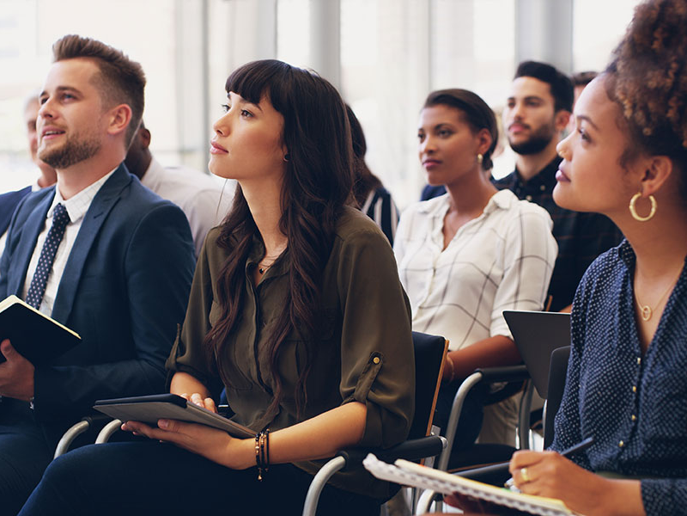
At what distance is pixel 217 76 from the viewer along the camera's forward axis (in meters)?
5.16

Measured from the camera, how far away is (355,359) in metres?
1.67

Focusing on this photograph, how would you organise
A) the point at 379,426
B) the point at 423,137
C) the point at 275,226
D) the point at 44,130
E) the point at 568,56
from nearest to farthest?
the point at 379,426, the point at 275,226, the point at 44,130, the point at 423,137, the point at 568,56

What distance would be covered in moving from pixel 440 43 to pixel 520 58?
1.77 feet

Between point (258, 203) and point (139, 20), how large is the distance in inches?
143

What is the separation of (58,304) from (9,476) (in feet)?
1.51

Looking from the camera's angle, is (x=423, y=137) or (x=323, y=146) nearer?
(x=323, y=146)

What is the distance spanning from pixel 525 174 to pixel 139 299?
206 centimetres

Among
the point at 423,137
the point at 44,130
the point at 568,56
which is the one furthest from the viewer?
the point at 568,56

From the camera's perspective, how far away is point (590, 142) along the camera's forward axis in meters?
1.39

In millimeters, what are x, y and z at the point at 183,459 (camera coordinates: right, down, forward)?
(-331, 417, 1666)

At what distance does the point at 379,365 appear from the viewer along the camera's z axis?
1.64 meters

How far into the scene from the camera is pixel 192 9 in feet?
16.8

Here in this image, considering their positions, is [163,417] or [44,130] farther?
[44,130]

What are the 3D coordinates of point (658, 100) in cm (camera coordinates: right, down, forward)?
(50, -25, 128)

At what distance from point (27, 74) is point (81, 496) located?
4.05 meters

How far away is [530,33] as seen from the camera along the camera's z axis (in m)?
5.18

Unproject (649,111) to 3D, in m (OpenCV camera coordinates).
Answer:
(0.49, -0.23, 1.30)

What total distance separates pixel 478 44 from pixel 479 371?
3.47m

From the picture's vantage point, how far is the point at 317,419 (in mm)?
1632

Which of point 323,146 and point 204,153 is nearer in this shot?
point 323,146

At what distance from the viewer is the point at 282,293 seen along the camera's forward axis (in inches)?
71.2

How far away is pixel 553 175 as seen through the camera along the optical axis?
139 inches
